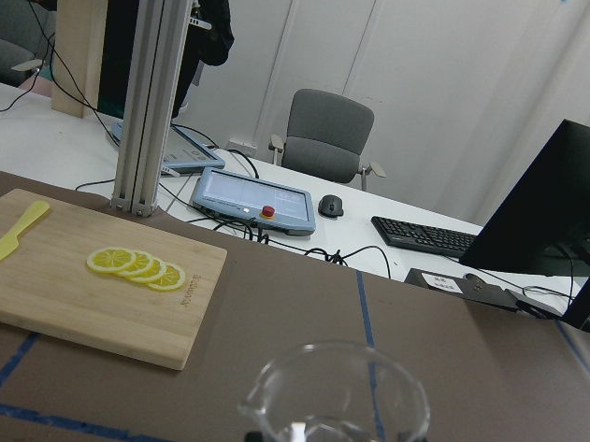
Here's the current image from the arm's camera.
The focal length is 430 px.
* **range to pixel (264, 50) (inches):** 95.0
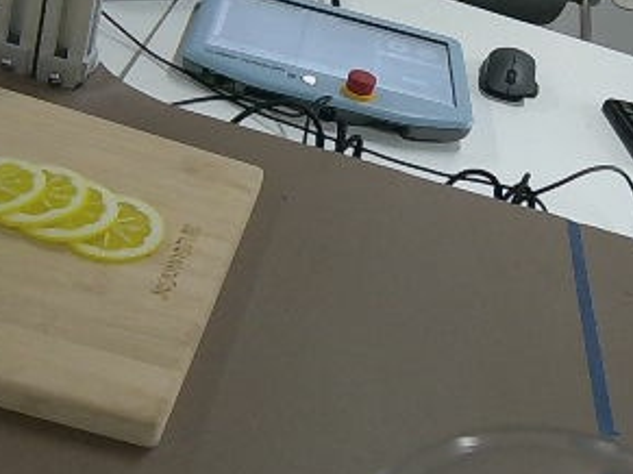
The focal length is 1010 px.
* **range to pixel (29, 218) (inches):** 21.9
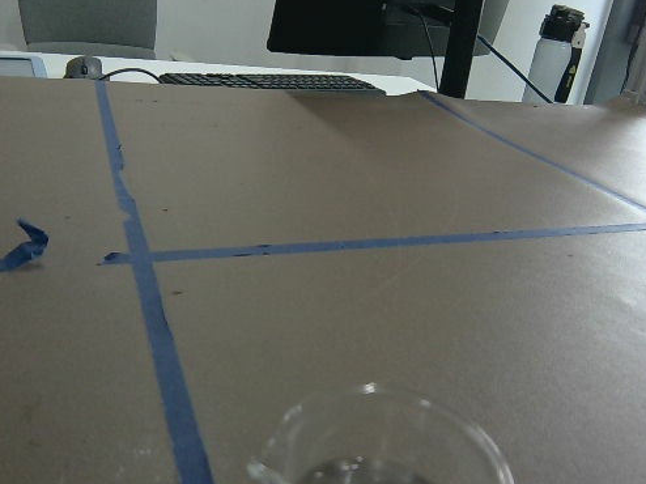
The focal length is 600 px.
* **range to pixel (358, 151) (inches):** 21.2
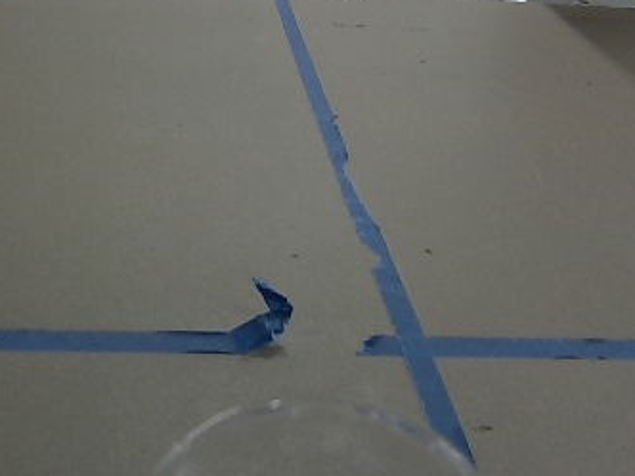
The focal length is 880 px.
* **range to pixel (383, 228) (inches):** 14.8
